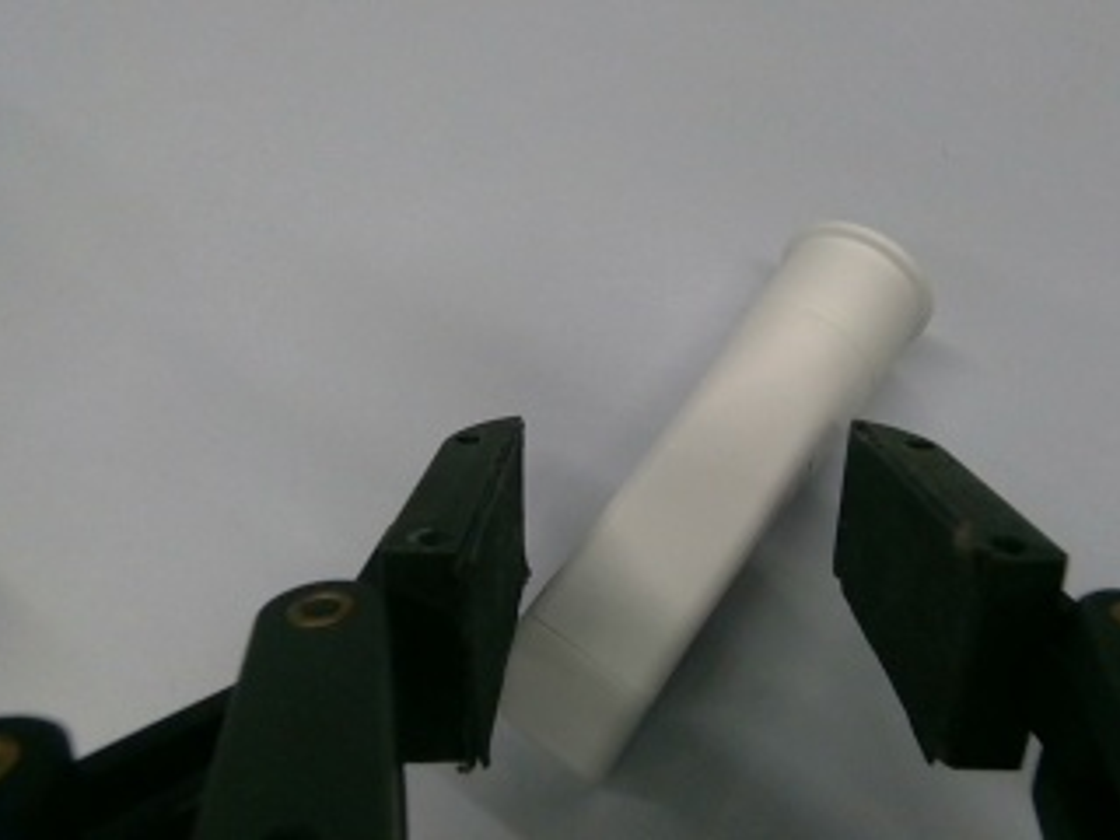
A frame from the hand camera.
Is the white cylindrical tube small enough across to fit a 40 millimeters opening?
Yes
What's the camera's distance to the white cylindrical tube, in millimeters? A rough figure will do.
104
